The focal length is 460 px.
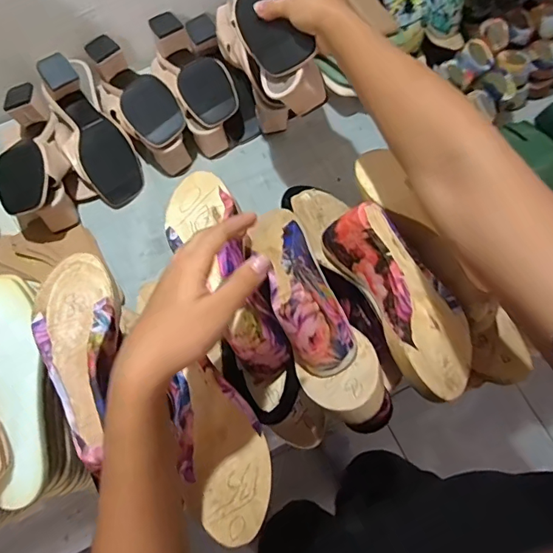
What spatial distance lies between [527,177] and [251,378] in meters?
0.34

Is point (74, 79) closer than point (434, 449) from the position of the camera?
Yes

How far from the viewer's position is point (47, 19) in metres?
0.70

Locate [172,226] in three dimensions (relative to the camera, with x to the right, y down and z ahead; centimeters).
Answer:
(-11.1, -5.3, 48.5)

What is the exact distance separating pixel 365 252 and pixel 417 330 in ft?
0.32

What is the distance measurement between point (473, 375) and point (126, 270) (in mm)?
507

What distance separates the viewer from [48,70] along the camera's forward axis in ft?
2.31

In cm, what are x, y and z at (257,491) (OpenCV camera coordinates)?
(-1.6, 18.5, 39.1)

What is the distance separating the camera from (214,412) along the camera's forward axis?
41.0cm

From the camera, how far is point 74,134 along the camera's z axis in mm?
722

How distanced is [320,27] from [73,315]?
37.5 cm

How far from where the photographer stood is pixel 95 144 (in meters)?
0.72

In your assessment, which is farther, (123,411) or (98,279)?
(98,279)

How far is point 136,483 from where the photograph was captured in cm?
29.3

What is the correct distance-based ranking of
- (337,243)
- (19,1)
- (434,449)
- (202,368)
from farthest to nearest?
1. (434,449)
2. (19,1)
3. (337,243)
4. (202,368)

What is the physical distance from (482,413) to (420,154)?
111.4 cm

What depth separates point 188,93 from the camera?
82.2cm

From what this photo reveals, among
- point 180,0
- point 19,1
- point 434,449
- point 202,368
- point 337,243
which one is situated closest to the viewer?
point 202,368

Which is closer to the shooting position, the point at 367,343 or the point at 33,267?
the point at 367,343

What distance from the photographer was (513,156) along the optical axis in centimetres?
30.7

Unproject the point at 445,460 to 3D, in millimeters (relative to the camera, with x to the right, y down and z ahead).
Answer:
(479, 522, 1289)

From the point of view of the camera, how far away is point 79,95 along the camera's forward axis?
0.76 m

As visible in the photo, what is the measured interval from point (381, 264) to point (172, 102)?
0.46m
